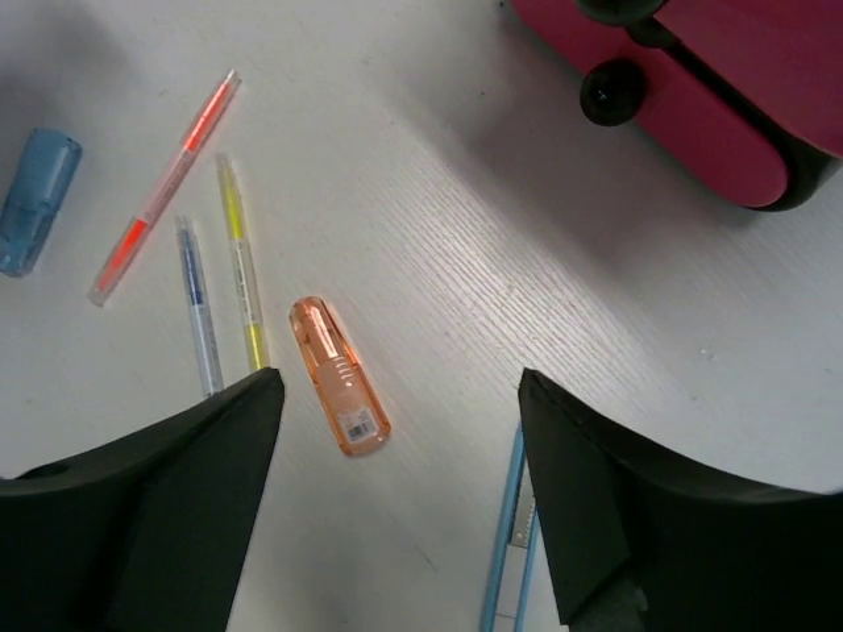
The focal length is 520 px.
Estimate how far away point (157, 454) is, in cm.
8.4
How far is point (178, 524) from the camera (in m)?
0.088
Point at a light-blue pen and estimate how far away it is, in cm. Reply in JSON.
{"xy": [191, 263], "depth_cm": 28.3}
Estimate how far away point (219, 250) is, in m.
0.287
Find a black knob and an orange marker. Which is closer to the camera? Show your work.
Black knob: at (613, 91), depth ≈ 24.2 cm
Orange marker: at (133, 237), depth ≈ 28.6 cm
Comparison: 24.2 < 28.6
Closer: black knob
